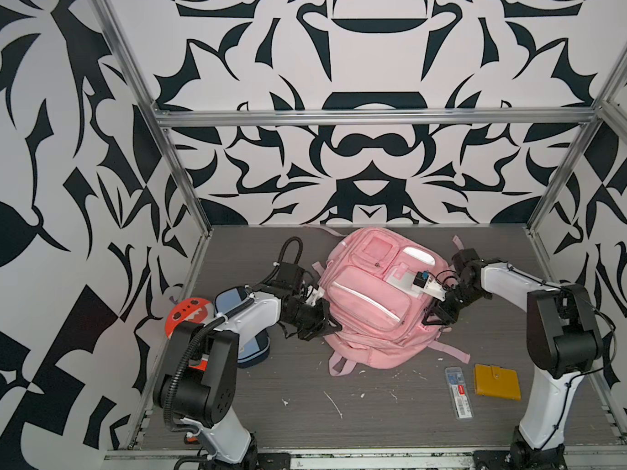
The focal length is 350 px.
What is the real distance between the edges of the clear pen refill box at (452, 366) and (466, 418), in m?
0.12
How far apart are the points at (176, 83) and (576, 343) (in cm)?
106.6
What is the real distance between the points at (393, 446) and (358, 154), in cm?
81.1
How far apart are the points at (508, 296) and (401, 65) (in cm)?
62.5
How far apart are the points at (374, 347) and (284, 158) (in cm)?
63.9
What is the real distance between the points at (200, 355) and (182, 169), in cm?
77.9
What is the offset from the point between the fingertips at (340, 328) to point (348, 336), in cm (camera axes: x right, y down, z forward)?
2.1, 1.5, -2.4
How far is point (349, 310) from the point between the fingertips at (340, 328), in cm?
5.1
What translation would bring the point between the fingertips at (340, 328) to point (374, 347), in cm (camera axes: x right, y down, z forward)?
8.8, 4.5, -1.6
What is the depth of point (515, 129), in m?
1.01
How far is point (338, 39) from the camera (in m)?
0.82
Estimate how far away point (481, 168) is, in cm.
112.3
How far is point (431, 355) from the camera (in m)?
0.94
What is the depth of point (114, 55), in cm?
81.8
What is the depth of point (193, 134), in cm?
101.7
